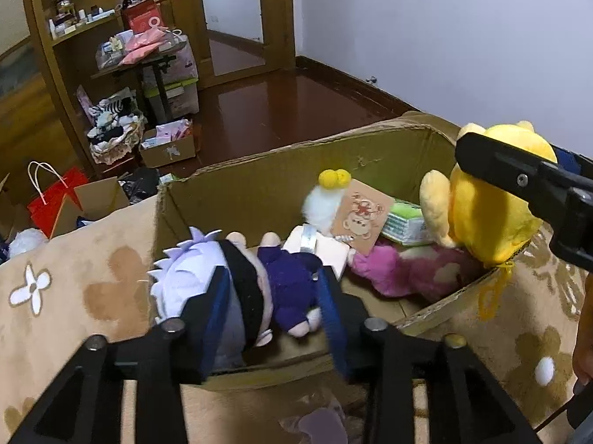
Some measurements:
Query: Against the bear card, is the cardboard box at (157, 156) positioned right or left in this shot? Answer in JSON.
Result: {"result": "left"}
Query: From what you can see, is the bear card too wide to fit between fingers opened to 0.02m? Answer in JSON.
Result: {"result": true}
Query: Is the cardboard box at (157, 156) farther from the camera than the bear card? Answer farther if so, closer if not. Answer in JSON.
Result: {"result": "farther"}
